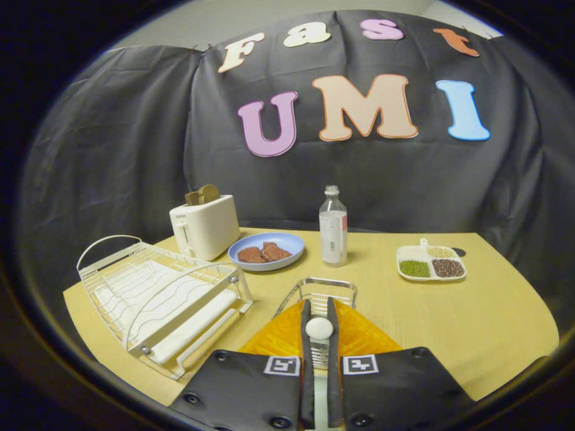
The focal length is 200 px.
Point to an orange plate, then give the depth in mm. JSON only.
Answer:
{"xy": [280, 341], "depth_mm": 82}

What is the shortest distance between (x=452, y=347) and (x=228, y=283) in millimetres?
351

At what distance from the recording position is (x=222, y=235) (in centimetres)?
57.4

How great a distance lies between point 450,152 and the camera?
1.648 ft

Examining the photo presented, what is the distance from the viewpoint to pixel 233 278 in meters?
0.30

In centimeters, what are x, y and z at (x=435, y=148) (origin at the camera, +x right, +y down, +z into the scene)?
(49.6, -27.9, 52.8)

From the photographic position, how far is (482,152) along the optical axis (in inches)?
16.90

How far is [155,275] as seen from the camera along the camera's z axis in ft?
1.32

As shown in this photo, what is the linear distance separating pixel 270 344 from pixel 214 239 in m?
0.49

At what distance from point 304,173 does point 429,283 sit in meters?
0.62

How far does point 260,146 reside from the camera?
0.83 m

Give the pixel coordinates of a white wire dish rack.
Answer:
[161, 301]

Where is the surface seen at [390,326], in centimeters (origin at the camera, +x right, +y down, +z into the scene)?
(14.7, 19.2, 23.0)

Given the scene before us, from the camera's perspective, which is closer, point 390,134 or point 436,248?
point 436,248

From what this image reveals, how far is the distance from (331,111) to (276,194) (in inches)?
17.61

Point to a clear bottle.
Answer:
[333,227]

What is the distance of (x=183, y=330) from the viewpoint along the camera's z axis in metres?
0.23

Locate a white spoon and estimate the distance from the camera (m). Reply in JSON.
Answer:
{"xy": [320, 328], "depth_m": 0.091}

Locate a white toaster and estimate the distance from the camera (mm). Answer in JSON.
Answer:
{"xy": [206, 225], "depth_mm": 506}

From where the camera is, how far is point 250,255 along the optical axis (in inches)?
20.03

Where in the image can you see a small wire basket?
(325, 283)

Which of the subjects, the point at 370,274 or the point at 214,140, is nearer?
the point at 370,274

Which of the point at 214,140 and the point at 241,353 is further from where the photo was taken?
the point at 214,140
